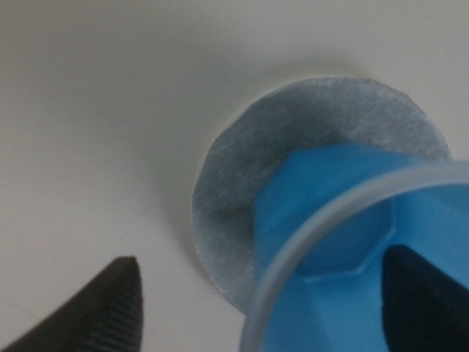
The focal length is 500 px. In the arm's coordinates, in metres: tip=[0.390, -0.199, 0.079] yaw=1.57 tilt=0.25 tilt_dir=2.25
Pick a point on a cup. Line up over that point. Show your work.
Cup: at (339, 204)
Where the gripper would land: (237, 236)
Error right in the picture ≈ 0.033 m
Error up in the picture ≈ 0.009 m
Picture right, in the arm's axes = (cos(yaw), sin(yaw)) = (cos(1.57), sin(1.57)) = (0.001, 1.000)
Picture up, in the arm's axes = (-sin(yaw), cos(yaw)) = (-1.000, 0.001)
Move = error right × picture right + error up × picture up = 0.033 × (0.001, 1.000) + 0.009 × (-1.000, 0.001) = (-0.009, 0.033) m
New position = tip + move = (0.390, -0.199) + (-0.009, 0.033) = (0.381, -0.166) m
Distance to move = √((-0.009)² + 0.033²) = 0.034 m
Already lined up (within 0.02 m)? 0.034 ≥ 0.02, so no
